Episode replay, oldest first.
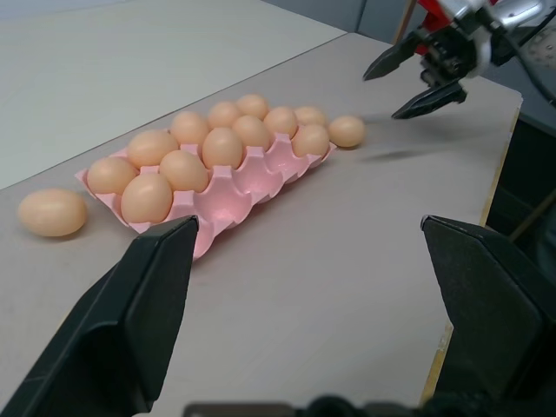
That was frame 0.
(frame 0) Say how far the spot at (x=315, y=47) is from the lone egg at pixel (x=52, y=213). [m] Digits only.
0.590

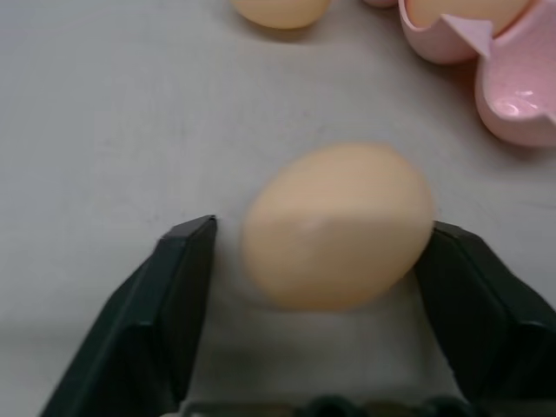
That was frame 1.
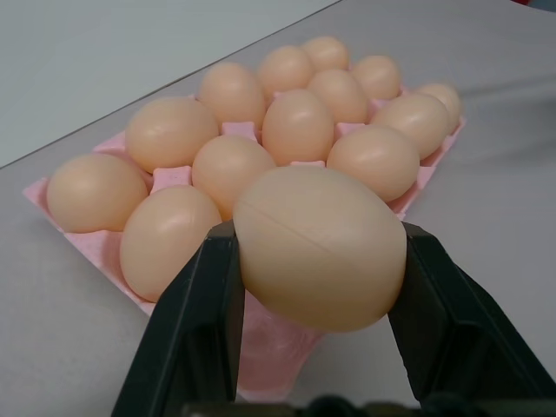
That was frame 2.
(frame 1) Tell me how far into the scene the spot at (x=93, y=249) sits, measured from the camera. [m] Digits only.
0.095

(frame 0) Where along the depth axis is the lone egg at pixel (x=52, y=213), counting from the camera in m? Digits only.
0.255

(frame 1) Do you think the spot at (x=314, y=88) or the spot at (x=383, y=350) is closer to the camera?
spot at (x=383, y=350)

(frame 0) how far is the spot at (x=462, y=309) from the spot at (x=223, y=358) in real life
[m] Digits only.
0.177

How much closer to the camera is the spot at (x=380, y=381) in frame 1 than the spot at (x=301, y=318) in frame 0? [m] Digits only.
0.170

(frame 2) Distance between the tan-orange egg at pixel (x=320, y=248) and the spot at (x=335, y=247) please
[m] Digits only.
0.003

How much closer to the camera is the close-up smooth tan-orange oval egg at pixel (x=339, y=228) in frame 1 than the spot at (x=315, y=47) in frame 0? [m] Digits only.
0.606

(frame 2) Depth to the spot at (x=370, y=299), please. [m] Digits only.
0.075

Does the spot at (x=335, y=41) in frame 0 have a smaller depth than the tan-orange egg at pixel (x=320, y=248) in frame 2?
no

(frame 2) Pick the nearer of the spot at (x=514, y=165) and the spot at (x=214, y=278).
spot at (x=214, y=278)

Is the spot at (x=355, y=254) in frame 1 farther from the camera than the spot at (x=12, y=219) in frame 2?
no

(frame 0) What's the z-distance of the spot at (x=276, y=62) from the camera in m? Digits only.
0.592

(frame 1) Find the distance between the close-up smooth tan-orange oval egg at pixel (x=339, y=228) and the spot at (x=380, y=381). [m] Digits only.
0.042

